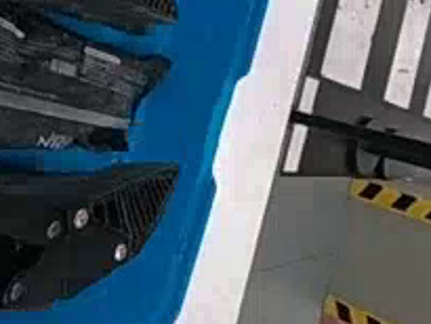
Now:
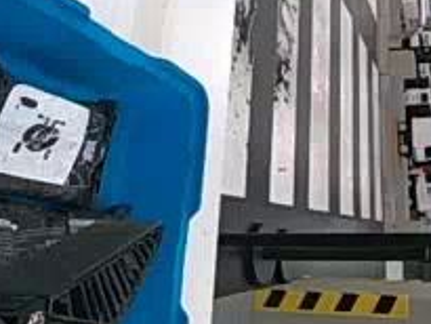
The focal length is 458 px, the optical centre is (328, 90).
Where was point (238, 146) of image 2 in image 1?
[362, 37]
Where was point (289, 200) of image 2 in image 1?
[404, 103]
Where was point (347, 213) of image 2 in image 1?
out of view
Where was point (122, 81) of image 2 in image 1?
out of view
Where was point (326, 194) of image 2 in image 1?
out of view
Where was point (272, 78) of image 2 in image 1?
out of view
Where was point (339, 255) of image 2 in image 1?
out of view
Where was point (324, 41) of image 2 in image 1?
out of view
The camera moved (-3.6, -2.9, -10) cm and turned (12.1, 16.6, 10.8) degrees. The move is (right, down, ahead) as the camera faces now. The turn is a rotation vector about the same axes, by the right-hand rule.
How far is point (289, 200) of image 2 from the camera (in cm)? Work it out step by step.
Same point in image 1: (404, 103)
Lens distortion: small
Without the rotation = (404, 103) rotated by (-12.1, -16.6, -10.8) degrees = (281, 199)
Disparity in x = 281 − 289 = -8 px, too small to triangulate
Depth by eye ≈ 295.9 cm
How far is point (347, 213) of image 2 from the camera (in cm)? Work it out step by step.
Same point in image 1: out of view, so can't triangulate
Depth by eye ≈ 445.7 cm
